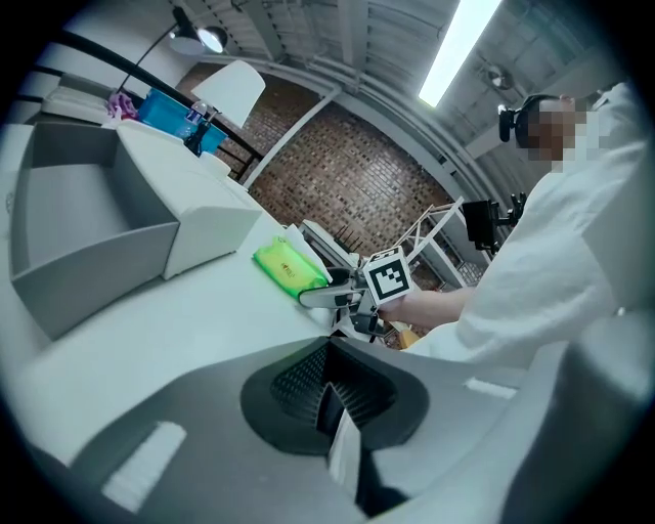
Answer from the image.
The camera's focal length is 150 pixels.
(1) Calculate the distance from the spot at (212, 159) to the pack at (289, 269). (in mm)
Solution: 315 millimeters.
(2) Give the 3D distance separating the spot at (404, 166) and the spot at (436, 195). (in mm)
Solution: 599 millimeters.
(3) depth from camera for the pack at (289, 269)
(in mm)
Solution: 260 millimeters.
